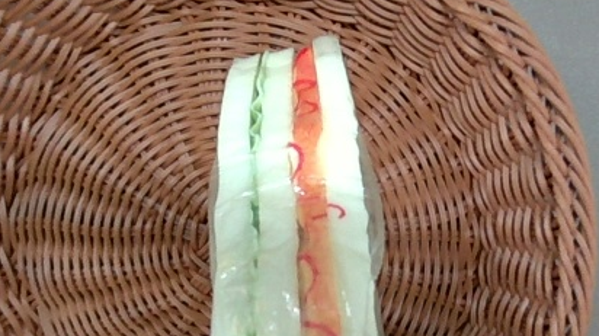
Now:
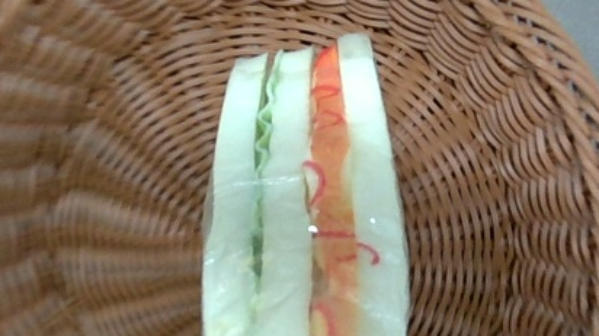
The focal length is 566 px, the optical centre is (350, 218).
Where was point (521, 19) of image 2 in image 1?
[482, 7]
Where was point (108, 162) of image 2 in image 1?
[72, 153]
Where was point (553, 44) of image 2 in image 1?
[512, 31]
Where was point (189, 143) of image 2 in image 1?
[157, 134]
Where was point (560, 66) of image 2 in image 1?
[520, 52]
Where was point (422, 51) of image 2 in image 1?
[388, 46]
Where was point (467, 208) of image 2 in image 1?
[433, 199]
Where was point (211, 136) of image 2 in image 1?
[179, 127]
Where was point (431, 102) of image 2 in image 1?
[397, 95]
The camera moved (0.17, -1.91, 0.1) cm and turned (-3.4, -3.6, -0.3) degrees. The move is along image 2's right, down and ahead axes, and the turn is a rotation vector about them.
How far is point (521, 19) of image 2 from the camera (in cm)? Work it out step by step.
Same point in image 1: (482, 7)
Lens distortion: small
Without the rotation = (482, 7) rotated by (3.4, 3.6, 0.3) degrees = (525, -35)
Shift in y = -35 − 19 = -54 px
Pixels from centre = -35 − 218 = -253 px
Depth = (focal length × move down − pixels from centre × move ahead) ÷ shift = (566 × (-1.91) − (-253) × 0.1) ÷ (-54) = (-1081.06 − (-25.3)) ÷ (-54) = -1055.76 ÷ (-54) = 19.6 cm
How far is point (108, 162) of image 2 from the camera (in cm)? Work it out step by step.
Same point in image 1: (72, 153)
Lens distortion: small
Without the rotation = (72, 153) rotated by (3.4, 3.6, 0.3) degrees = (113, 120)
Shift in y = 120 − 162 = -42 px
Pixels from centre = 120 − 218 = -98 px
Depth = (focal length × move down − pixels from centre × move ahead) ÷ shift = (566 × (-1.91) − (-98) × 0.1) ÷ (-42) = (-1081.06 − (-9.8)) ÷ (-42) = -1071.26 ÷ (-42) = 25.5 cm
